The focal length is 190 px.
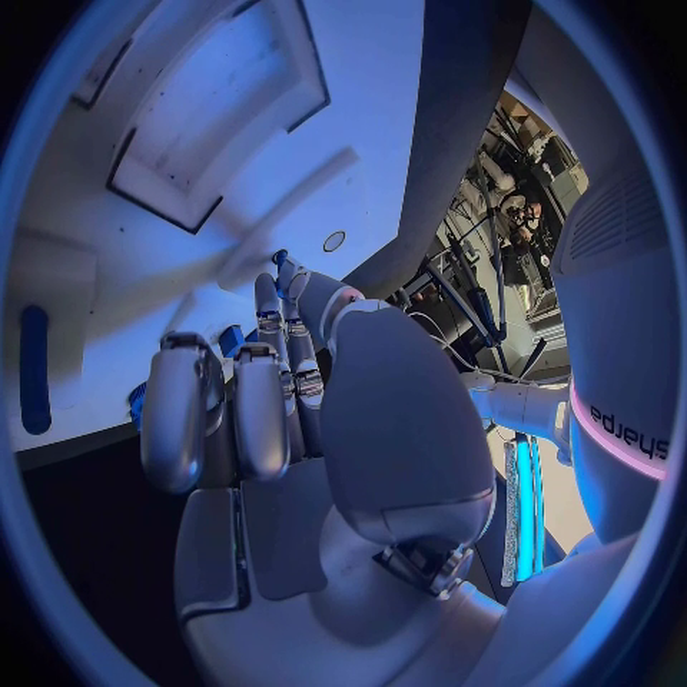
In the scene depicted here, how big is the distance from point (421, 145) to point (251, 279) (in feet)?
0.531

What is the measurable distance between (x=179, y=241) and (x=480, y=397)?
55.6cm

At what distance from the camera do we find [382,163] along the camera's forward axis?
11.7 cm

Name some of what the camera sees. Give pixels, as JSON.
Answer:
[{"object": "blue bar", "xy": [35, 387]}]

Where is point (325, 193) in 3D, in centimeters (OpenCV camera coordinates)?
(-0.8, -7.7, 11.1)

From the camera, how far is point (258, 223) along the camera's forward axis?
10.0 cm

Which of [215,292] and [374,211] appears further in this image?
[374,211]

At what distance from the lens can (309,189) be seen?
0.101m

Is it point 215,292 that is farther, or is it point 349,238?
point 349,238

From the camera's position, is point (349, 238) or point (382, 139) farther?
point (349, 238)

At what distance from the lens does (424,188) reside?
17.7 cm

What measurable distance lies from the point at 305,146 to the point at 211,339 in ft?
0.492

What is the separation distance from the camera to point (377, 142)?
97 mm

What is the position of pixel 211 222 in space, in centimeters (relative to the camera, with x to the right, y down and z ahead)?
(-6.6, -5.0, 8.0)

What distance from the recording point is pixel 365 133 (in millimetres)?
88

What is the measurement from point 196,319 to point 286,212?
0.095 m

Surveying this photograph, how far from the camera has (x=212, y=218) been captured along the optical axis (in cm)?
7.9

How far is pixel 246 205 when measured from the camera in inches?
3.38
